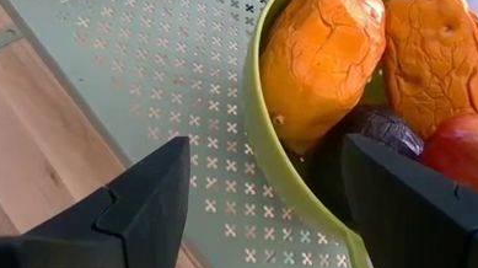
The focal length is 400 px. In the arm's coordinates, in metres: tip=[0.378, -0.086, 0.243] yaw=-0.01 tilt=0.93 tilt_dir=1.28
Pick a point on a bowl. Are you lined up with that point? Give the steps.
Bowl: pixel (278, 167)
Spot straight below the gripper: (181, 219)
Offset right in the image ≈ 0.025 m
Offset up in the image ≈ 0.011 m
Image right, in the arm's axes = (cos(yaw), sin(yaw)) = (cos(-0.01), sin(-0.01)) = (1.000, -0.010)
Image up, in the arm's axes = (-sin(yaw), cos(yaw)) = (0.010, 1.000)
Move = offset right × image right + offset up × image up = 0.025 × (1.000, -0.010) + 0.011 × (0.010, 1.000) = (0.025, 0.011) m
New position = tip + move = (0.378, -0.086) + (0.025, 0.011) = (0.403, -0.075) m
Distance to move = √(0.025² + 0.011²) = 0.027 m
Lined up (within 0.02 m)? 0.027 ≥ 0.02, so no
